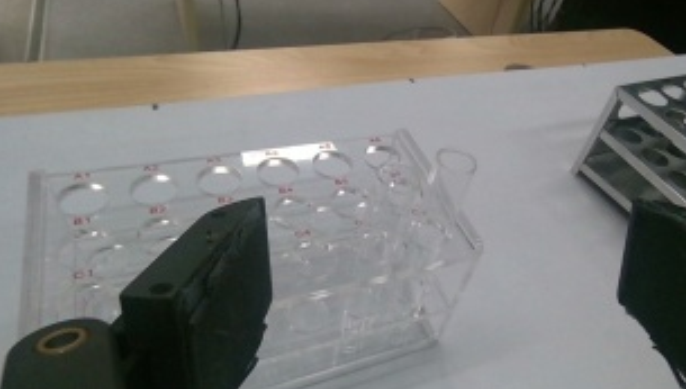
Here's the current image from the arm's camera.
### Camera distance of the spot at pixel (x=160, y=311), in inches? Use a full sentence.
Along the camera's viewing axis, the spot at pixel (x=160, y=311) is 2.6 in out.

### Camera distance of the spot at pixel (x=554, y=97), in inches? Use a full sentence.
Along the camera's viewing axis, the spot at pixel (x=554, y=97) is 16.6 in out.

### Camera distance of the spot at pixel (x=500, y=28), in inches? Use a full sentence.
Along the camera's viewing axis, the spot at pixel (x=500, y=28) is 69.9 in out.

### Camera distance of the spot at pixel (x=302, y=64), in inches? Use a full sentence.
Along the camera's viewing axis, the spot at pixel (x=302, y=64) is 17.8 in out.

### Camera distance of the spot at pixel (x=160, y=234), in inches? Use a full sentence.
Along the camera's viewing axis, the spot at pixel (x=160, y=234) is 7.1 in out.

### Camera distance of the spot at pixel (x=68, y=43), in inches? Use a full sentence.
Along the camera's viewing axis, the spot at pixel (x=68, y=43) is 66.5 in out.

